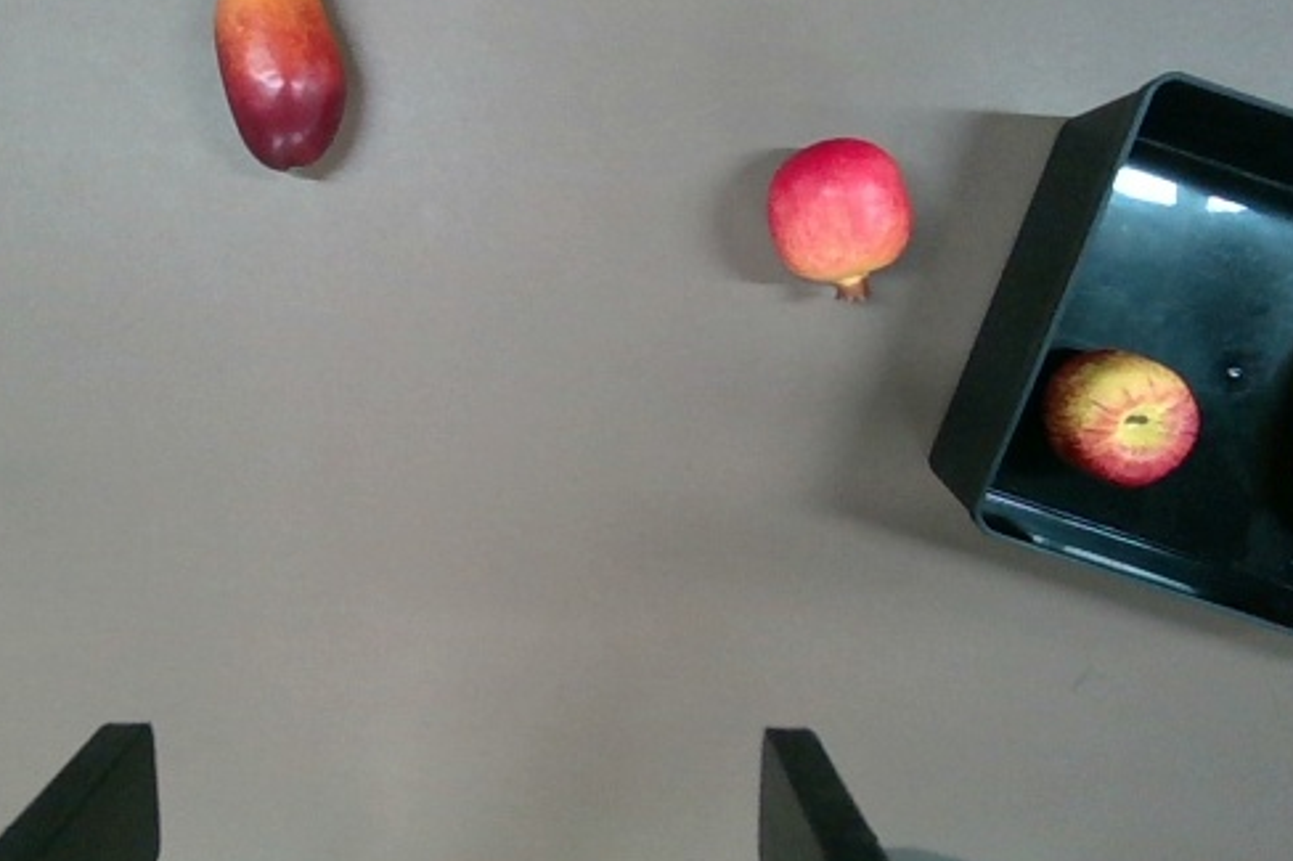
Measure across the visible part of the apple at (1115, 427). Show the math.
Real size ≈ 6.8 cm
Edges: (1092, 475), (1149, 361)
Size in the image = √((1149 − 1092)² + (475 − 361)²) = 127 px
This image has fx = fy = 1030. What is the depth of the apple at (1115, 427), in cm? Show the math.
Distance = focal length × real size / size in the image = 1030 × 6.8 / 127 = 55.1 cm
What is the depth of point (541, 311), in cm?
61.8
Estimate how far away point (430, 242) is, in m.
0.614
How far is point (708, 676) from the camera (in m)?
0.652
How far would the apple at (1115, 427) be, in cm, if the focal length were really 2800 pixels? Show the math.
Distance = focal length × real size / size in the image = 2800 × 6.8 / 127 = 149.9 cm
